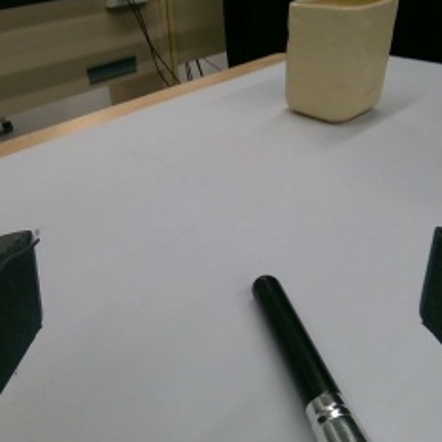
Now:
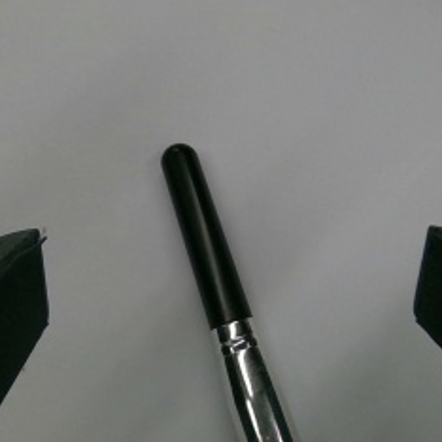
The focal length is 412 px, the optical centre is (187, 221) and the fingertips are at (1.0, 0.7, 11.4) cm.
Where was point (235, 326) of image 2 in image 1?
[327, 399]
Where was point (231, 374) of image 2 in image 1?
[329, 439]
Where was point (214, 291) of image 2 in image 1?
[305, 371]
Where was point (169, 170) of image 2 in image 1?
[258, 293]
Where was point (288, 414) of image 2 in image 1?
out of view
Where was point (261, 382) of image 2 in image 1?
[358, 441]
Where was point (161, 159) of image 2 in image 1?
[252, 287]
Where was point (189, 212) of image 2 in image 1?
[278, 317]
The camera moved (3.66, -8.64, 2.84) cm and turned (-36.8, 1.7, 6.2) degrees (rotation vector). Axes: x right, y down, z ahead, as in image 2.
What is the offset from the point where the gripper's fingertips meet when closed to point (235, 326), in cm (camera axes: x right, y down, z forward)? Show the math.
In image 1: (327, 399)
Lens distortion: small
Corrected for the turn = (327, 399) rotated by (36.8, -1.7, -6.2) degrees = (310, 108)
Disparity in y = 108 - 326 = -218 px
Pixels from centre = 108 - 221 = -113 px
Depth = (focal length · move down - pixels from centre · move ahead) / disparity = (412 · (-8.64) - (-113) · 2.84) / (-218) = (-3559.68 - (-320.92)) / (-218) = -3238.76 / (-218) = 14.9 cm
Right of the camera = (x - centre x) · depth / focal length = (235 - 187) · 14.9 / 412 = 1.7 cm
Down from the camera = (y - centre y) · depth / focal length = (326 - 221) · 14.9 / 412 = 3.8 cm
Offset = (right, down, depth) - fingertips = (1.7, 3.8, 14.9) - (1.0, 0.7, 11.4) = (0.7, 3.1, 3.5) cm
If I closed now, would that point be between the fingertips? no
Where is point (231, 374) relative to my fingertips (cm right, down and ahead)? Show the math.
In image 1: (329, 439)
Lens distortion: small
Corrected for the turn = (329, 439) rotated by (36.8, -1.7, -6.2) degrees = (309, 142)
Disparity in y = 142 - 374 = -232 px
Pixels from centre = 142 - 221 = -79 px
Depth = (focal length · move down - pixels from centre · move ahead) / disparity = (412 · (-8.64) - (-79) · 2.84) / (-232) = (-3559.68 - (-224.36)) / (-232) = -3335.32 / (-232) = 14.4 cm
Right of the camera = (x - centre x) · depth / focal length = (231 - 187) · 14.4 / 412 = 1.5 cm
Down from the camera = (y - centre y) · depth / focal length = (374 - 221) · 14.4 / 412 = 5.3 cm
Offset = (right, down, depth) - fingertips = (1.5, 5.3, 14.4) - (1.0, 0.7, 11.4) = (0.5, 4.6, 3.0) cm
If I closed now, would that point be between the fingertips? no
